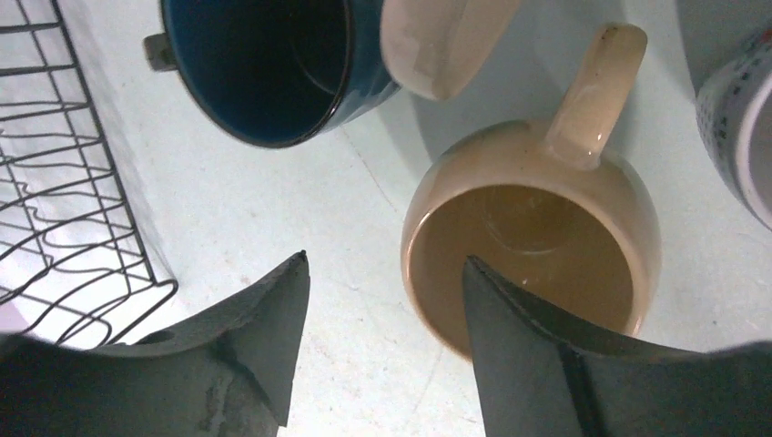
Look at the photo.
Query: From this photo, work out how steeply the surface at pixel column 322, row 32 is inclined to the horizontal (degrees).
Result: 4°.
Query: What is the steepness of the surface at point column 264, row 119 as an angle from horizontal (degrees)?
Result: 84°.
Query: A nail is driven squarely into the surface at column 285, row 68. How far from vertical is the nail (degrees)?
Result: 87°.
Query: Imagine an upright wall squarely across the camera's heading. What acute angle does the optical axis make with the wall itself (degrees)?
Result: 34°.
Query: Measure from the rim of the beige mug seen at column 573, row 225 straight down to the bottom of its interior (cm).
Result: 8.4 centimeters.
